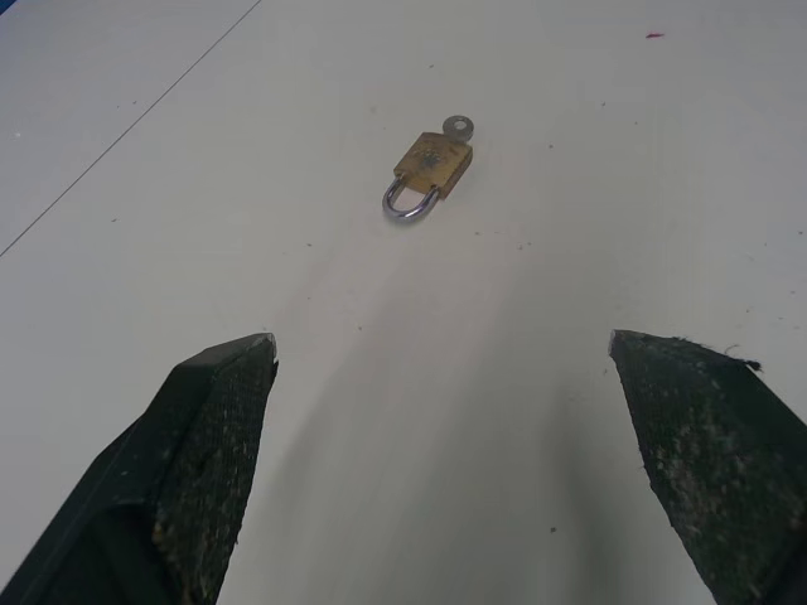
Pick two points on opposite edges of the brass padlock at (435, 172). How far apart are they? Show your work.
True size ≈ 2.3 cm
Endpoints: (407, 151), (453, 187)
Apparent size = √((453 − 407)² + (187 − 151)²) = 58 px
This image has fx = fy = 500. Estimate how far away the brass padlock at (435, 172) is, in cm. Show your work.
Depth = focal length × true size / apparent size = 500 × 2.3 / 58 = 19.8 cm
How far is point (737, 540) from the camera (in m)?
0.066
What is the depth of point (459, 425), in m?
0.147
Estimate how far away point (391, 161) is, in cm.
20.4
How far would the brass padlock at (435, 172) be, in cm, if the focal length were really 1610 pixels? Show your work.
Depth = focal length × true size / apparent size = 1610 × 2.3 / 58 = 63.8 cm
